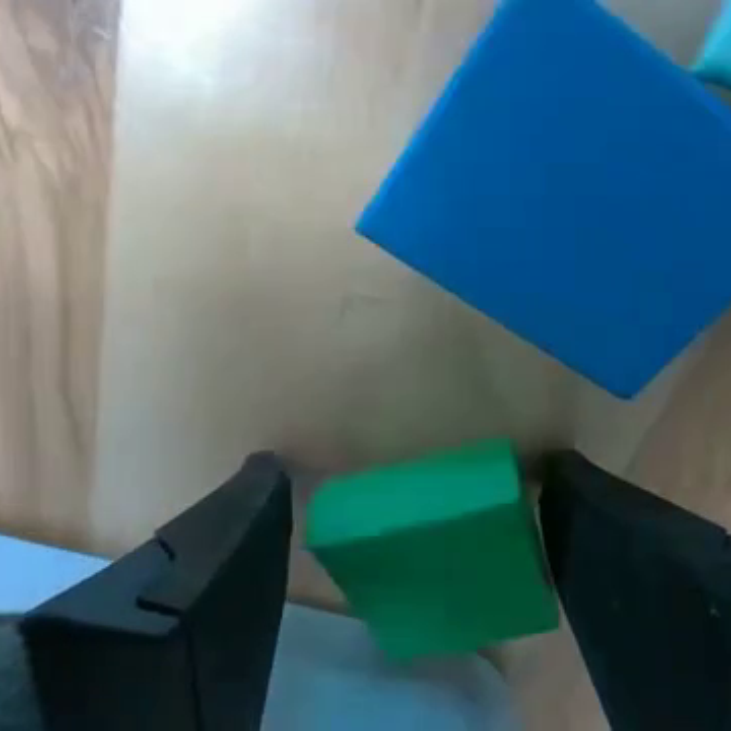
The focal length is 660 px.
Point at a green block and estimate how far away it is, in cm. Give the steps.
Pixel: (421, 526)
Edge pixels: (335, 582), (535, 529)
Span in pixels = √((535 − 335)² + (582 − 529)²) = 207 px
Real span ≈ 3.0 cm
Distance from the camera = focal length × real span ÷ span in pixels = 660 × 3.0 ÷ 207 = 9.6 cm
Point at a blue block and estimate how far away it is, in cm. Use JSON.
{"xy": [587, 200], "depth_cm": 6.4}
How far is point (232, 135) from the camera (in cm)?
8.5
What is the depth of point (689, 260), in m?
0.065
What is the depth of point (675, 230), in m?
0.064
